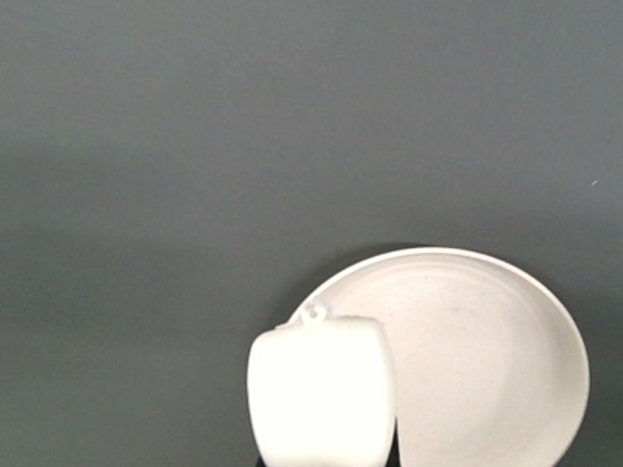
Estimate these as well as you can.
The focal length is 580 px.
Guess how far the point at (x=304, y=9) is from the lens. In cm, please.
About 32.0 centimetres
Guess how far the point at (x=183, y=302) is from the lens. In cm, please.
About 38.3 centimetres
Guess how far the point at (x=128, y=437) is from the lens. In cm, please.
About 42.1 centimetres
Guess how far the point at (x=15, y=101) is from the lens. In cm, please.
About 35.4 centimetres
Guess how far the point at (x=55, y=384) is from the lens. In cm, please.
About 41.3 centimetres
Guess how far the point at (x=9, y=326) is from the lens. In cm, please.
About 40.2 centimetres
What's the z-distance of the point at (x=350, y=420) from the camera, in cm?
About 12.1 centimetres
